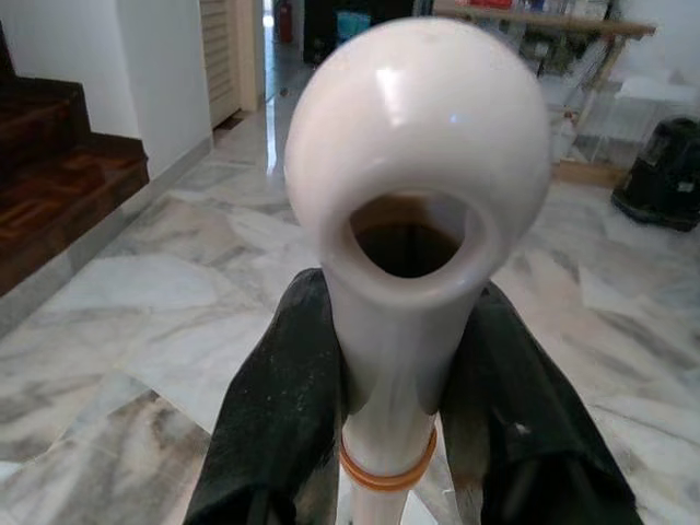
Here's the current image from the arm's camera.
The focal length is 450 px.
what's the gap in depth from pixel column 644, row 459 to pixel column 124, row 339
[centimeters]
The depth gap between pixel column 644, row 459 and the farther pixel column 124, row 339 is 16.0 centimetres.
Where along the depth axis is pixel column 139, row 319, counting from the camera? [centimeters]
The camera is separated from pixel column 139, row 319 by 115.0 centimetres.
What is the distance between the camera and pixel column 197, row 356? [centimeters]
From where the picture was taken, pixel column 197, row 356 is about 106.5 centimetres away.
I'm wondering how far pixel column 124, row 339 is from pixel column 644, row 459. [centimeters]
The segment joining pixel column 644, row 459 and pixel column 124, row 339 has a length of 120.2 centimetres.
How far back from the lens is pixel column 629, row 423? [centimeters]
Relative to the camera, pixel column 629, row 423 sits at a depth of 100.3 centimetres.
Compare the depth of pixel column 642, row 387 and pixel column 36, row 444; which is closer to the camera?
Measured from the camera, the closer of pixel column 642, row 387 and pixel column 36, row 444 is pixel column 36, row 444.
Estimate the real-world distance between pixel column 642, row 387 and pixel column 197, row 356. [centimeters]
The distance separating pixel column 642, row 387 and pixel column 197, row 356 is roughly 109.1 centimetres.
